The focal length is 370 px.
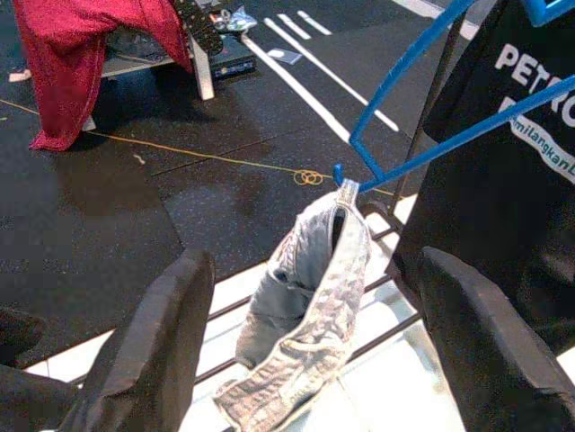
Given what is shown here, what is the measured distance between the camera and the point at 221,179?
113.5 centimetres

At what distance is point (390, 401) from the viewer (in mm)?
823

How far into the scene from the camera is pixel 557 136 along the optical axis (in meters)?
0.453

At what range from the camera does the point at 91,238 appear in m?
0.969

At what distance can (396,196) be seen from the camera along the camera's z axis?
0.922 metres

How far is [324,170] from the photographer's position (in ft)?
3.873

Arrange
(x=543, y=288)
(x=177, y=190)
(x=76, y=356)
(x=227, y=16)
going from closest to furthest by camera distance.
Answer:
(x=543, y=288), (x=76, y=356), (x=177, y=190), (x=227, y=16)

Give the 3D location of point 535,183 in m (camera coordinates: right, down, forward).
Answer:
(0.329, -0.045, 0.484)

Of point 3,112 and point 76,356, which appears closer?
point 76,356

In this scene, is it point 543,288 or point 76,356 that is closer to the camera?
point 543,288

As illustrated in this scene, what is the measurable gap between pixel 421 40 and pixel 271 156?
983 millimetres

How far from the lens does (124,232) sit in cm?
99.0

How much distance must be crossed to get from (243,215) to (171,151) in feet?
1.208

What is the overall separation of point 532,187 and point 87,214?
1044mm

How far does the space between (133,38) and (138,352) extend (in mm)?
1353

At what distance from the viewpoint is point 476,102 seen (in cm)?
54.9

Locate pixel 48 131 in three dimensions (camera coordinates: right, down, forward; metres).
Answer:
(-0.780, -0.271, 1.157)

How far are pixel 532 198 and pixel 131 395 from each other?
0.560 meters

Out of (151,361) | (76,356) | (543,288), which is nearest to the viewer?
(151,361)

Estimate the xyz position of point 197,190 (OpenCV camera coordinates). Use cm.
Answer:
(-28.6, -7.9, 110.3)

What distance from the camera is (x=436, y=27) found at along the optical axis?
0.237m

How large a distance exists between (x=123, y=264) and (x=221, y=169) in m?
0.415

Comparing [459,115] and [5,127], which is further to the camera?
[5,127]
